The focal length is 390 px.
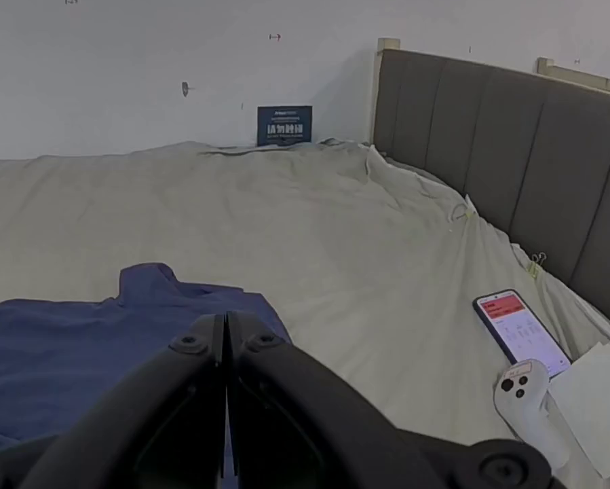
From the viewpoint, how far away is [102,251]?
0.57 m

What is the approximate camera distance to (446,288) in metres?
0.55

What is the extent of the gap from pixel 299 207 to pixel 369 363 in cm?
38.0

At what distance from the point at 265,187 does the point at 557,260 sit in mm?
586

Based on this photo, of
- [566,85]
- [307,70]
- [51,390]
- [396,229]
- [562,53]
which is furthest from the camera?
[562,53]

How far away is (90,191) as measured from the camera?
2.452 ft

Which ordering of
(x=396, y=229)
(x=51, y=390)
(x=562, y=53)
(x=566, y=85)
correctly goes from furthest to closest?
1. (x=562, y=53)
2. (x=396, y=229)
3. (x=566, y=85)
4. (x=51, y=390)

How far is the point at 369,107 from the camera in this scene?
1210 mm

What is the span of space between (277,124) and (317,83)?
0.18m

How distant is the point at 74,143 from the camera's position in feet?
3.27

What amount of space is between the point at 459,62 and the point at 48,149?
116.5 cm

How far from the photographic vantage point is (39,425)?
304 mm

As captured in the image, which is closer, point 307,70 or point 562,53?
point 307,70

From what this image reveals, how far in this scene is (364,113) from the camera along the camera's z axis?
1217 millimetres

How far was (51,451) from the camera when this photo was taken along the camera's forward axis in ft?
0.17

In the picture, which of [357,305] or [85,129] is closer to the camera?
[357,305]

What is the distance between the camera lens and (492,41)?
1223 millimetres

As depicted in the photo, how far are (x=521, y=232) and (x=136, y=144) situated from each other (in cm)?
102.7

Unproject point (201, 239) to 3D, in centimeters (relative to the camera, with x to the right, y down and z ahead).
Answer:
(-17.2, -0.6, 63.3)

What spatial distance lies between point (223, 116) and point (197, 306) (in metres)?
0.80

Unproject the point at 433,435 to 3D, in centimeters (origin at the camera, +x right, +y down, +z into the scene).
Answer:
(13.6, 19.9, 36.5)

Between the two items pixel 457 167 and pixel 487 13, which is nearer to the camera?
pixel 457 167

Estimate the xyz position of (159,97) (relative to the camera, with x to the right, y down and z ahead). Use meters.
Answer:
(-0.421, -0.421, 1.007)
